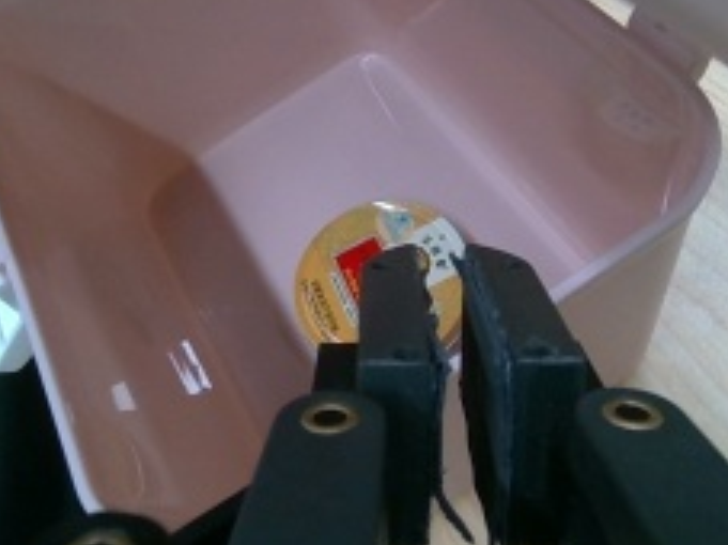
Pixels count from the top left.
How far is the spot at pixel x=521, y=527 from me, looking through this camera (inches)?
3.1 inches

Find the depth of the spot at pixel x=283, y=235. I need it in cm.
31.3 centimeters

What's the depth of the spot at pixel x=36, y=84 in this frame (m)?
0.274 meters

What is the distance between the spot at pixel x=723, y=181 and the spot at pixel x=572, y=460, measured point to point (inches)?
9.5 inches

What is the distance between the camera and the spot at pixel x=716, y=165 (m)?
0.139 meters

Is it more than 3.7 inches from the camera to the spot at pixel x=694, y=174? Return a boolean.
true

